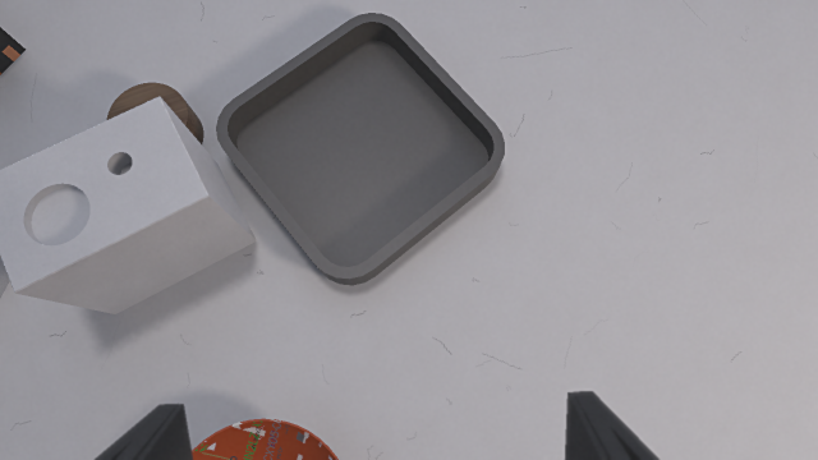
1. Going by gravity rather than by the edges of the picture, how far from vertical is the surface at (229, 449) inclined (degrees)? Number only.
47
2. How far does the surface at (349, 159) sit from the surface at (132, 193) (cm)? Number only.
12
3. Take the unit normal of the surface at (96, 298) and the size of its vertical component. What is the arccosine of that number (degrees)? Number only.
90
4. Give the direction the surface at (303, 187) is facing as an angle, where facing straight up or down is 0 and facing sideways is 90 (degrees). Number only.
0
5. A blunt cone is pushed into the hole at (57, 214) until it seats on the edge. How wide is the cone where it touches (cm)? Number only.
3
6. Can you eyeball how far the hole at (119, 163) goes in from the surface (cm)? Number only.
1
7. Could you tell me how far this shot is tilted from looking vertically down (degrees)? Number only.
15
